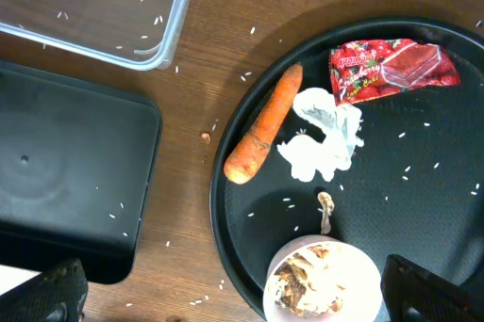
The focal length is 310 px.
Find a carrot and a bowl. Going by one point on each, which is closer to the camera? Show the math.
Carrot: pixel (262, 126), depth ~ 29.0 cm
Bowl: pixel (321, 283), depth ~ 32.7 cm
Depths: 29.0 < 32.7
Answer: carrot
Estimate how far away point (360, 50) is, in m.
0.276
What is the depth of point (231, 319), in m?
0.354
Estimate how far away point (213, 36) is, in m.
0.300
